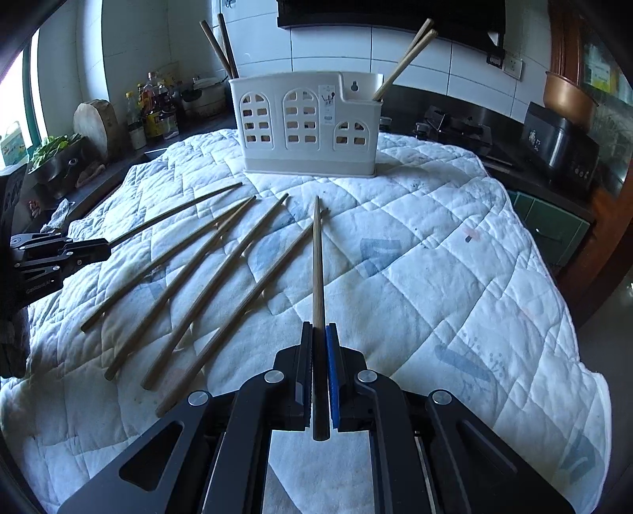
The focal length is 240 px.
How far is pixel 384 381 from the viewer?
0.07 metres

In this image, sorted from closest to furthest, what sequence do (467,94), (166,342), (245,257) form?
(166,342)
(245,257)
(467,94)

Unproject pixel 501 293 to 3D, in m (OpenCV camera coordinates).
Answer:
(0.166, 0.022, 0.171)

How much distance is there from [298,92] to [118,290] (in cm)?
28.5

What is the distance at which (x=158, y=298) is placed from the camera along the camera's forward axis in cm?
16.9

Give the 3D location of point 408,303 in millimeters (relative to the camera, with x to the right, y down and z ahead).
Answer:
(68, 26, 170)

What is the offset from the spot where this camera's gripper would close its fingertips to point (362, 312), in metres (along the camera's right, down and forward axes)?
(0.032, -0.006, 0.037)

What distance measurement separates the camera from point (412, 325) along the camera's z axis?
0.16 m

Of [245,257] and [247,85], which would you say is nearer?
[245,257]

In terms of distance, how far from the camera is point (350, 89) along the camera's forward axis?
0.861 ft

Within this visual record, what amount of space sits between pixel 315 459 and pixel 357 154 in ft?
1.02

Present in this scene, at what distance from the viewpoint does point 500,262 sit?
19.6cm

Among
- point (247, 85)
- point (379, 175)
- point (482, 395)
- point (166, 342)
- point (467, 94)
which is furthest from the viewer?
point (467, 94)

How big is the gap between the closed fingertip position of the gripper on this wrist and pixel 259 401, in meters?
0.07

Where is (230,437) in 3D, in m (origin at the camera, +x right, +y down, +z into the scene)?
(-0.021, 0.041, 0.046)

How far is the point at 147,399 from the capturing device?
11.6 cm

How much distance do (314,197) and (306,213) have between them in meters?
0.03

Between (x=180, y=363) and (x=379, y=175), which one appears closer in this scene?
(x=180, y=363)

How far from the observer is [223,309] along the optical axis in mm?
169

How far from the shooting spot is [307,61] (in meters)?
0.74

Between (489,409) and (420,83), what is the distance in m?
1.08

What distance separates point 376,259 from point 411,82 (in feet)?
3.18

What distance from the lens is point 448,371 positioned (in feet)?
0.43

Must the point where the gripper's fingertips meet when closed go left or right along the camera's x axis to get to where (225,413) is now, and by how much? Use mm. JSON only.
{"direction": "left", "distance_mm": 28}

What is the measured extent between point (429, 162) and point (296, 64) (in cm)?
83.1

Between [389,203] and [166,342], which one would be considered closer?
[166,342]

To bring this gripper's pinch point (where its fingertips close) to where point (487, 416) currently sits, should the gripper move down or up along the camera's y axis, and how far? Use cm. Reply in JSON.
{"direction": "down", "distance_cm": 5.8}
